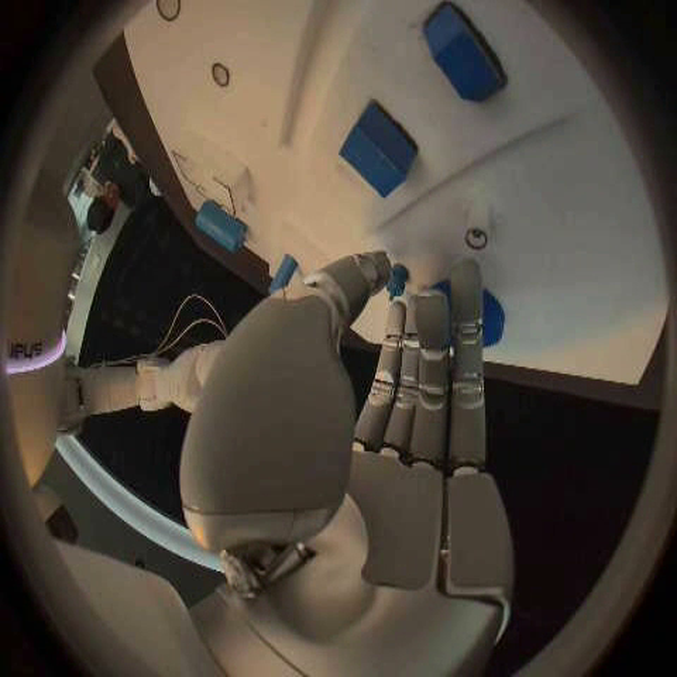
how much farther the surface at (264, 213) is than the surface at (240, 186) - 38 mm
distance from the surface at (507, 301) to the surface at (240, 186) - 196 mm
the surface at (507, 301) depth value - 89 mm
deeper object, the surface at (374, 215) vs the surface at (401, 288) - the surface at (401, 288)
